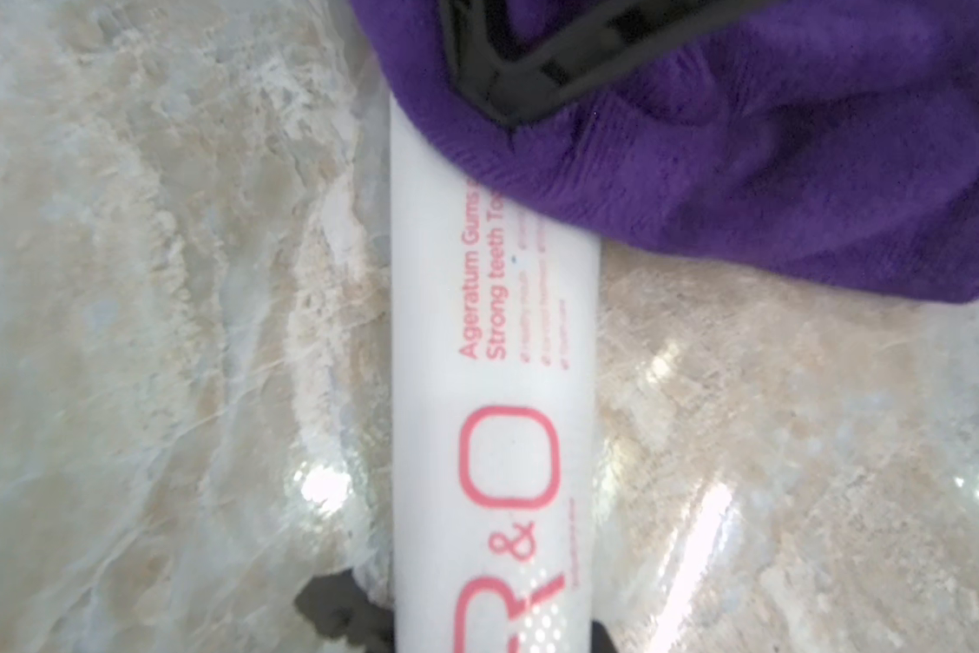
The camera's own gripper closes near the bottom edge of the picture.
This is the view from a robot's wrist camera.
Operator: the move, not forward, that aims the claw at the purple cloth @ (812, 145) in mm?
Robot: right: 62 mm, up: 63 mm
Operator: What offset, measured in the gripper's frame, separates the fingertips from the white toothpaste tube in mm?
Robot: left: 0 mm, up: 51 mm, forward: 22 mm
Operator: How much farther forward along the gripper's axis is the purple cloth than the fingertips in mm?
Robot: around 54 mm
